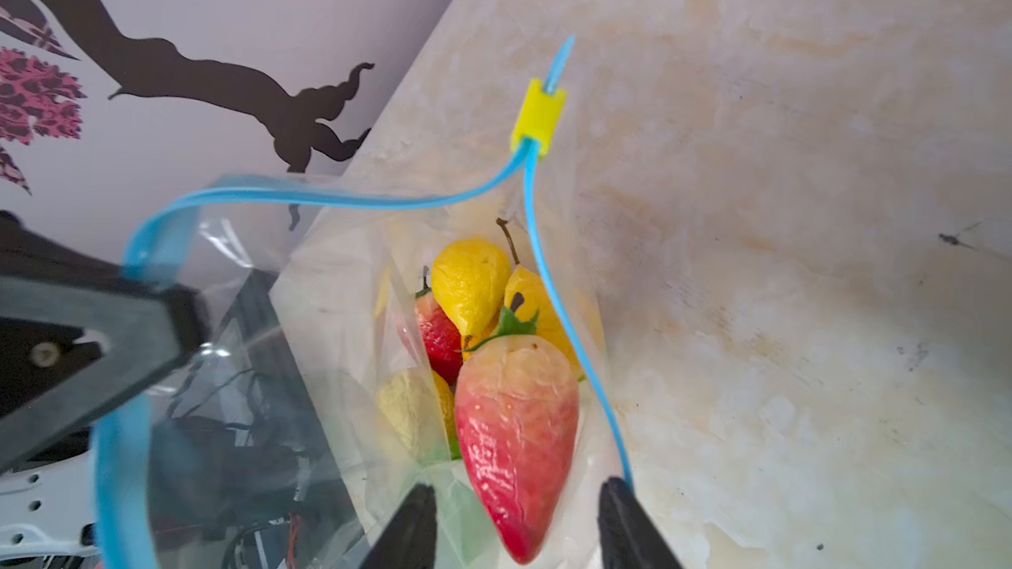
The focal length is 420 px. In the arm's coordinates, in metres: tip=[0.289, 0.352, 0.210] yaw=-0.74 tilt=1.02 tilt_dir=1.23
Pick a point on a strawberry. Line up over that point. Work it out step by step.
Strawberry: pixel (518, 439)
Where the gripper would land: (693, 481)
Error right in the picture: about -0.023 m
Error up in the picture: about 0.015 m
Picture right, in the arm's axes = (cos(yaw), sin(yaw)) = (cos(-0.74), sin(-0.74)) = (0.738, -0.674)
Picture up, in the arm's axes = (-sin(yaw), cos(yaw)) = (0.674, 0.738)
Move = error right * picture right + error up * picture up = -0.023 * (0.738, -0.674) + 0.015 * (0.674, 0.738) = (-0.007, 0.027) m
New position = tip + move = (0.289, 0.352) + (-0.007, 0.027) = (0.282, 0.379) m
Distance to move = sqrt((-0.007)^2 + 0.027^2) = 0.028 m
Lined up before the move (within 0.02 m)? 0.028 >= 0.02, so no
